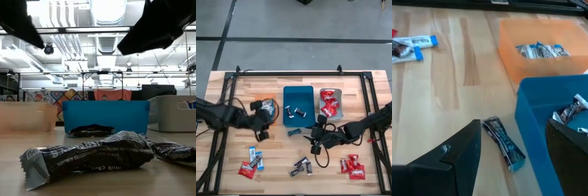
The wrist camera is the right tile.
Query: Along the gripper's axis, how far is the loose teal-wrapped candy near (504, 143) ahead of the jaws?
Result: 10.9 cm
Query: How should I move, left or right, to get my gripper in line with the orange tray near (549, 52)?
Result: Right
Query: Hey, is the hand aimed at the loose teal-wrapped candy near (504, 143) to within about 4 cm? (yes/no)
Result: No
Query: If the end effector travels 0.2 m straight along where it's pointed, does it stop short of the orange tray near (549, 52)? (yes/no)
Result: Yes
